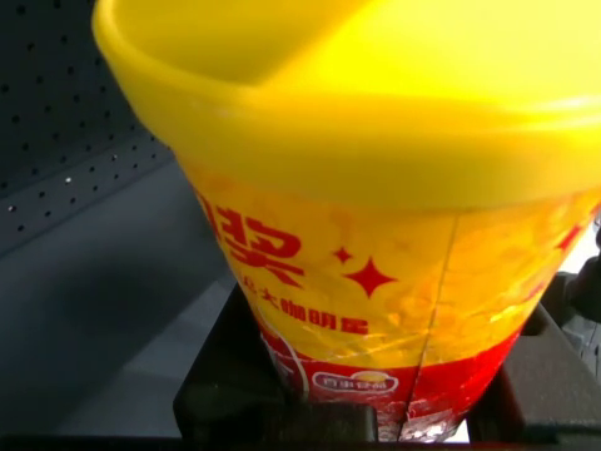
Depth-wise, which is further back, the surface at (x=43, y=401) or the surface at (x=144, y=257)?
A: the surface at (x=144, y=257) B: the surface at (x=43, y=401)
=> A
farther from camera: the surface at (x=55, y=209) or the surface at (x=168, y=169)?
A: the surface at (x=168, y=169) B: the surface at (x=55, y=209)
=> A
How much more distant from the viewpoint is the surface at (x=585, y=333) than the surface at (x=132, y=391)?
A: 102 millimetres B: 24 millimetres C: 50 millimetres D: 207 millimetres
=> A
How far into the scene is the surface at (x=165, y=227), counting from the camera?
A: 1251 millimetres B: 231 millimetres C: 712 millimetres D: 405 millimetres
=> D
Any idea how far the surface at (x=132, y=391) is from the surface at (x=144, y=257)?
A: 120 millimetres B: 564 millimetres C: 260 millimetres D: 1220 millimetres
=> A
